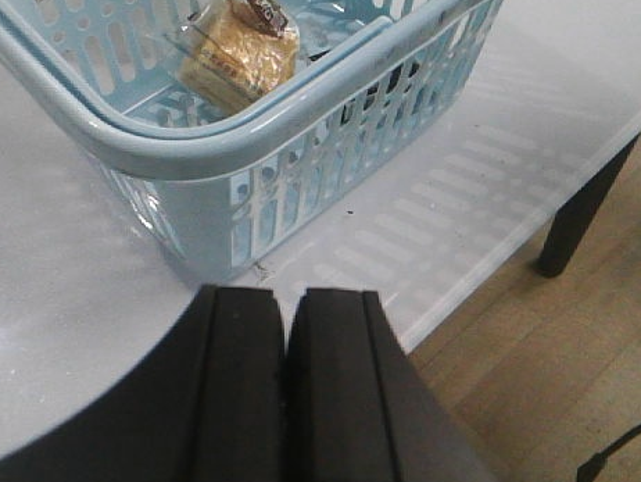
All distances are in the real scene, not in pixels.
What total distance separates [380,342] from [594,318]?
4.299ft

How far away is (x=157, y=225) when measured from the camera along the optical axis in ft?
1.37

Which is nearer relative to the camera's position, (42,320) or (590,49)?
(42,320)

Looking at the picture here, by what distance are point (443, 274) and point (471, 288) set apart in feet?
0.06

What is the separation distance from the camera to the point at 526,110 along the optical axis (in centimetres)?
52.7

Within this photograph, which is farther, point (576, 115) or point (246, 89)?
point (576, 115)

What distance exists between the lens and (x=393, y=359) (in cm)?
9.6

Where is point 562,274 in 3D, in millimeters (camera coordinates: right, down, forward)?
(465, 62, 1349)

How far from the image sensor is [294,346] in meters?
0.10

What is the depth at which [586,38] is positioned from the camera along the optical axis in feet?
1.87

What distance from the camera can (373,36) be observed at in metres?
0.30

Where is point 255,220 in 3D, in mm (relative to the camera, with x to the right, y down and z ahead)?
(-36, -12, 381)

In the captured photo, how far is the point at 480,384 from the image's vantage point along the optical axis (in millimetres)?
1237

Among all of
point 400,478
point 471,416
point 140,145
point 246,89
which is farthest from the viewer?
point 471,416

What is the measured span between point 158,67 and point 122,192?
12.3 centimetres

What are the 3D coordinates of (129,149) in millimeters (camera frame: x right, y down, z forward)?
(-76, -36, 266)

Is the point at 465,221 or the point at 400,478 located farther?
the point at 465,221

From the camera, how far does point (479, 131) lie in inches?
20.29

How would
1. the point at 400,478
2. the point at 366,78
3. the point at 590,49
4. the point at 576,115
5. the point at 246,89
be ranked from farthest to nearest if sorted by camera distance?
1. the point at 590,49
2. the point at 576,115
3. the point at 246,89
4. the point at 366,78
5. the point at 400,478

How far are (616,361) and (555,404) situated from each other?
0.15 meters

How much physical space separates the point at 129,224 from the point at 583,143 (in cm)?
33.5

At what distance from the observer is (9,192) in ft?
1.54

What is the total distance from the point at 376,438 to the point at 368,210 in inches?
15.73
